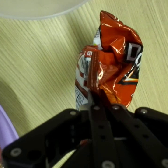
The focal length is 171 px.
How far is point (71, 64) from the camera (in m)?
0.266
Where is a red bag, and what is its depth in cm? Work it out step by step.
Pixel: (113, 53)
Opposite edges: (78, 58), (139, 67)
Span in pixels = √((139 − 78)² + (67 − 58)²) = 62 px
Actual span ≈ 6.0 cm
Depth = focal length × actual span / span in pixels = 171 × 6.0 / 62 = 16.5 cm
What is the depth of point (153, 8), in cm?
27.7
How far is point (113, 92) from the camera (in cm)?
16.2
